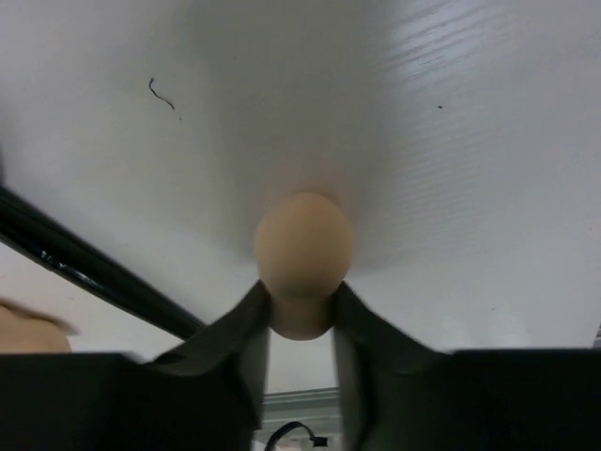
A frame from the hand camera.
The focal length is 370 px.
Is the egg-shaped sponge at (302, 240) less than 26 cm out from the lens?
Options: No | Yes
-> Yes
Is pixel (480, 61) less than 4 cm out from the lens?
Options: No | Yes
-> No
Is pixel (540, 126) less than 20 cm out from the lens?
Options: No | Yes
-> Yes
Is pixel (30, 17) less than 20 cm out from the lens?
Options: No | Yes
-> Yes
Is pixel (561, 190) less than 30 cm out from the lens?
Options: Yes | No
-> Yes
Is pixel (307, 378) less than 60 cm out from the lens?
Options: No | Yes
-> Yes
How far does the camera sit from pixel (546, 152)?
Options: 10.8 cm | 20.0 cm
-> 10.8 cm
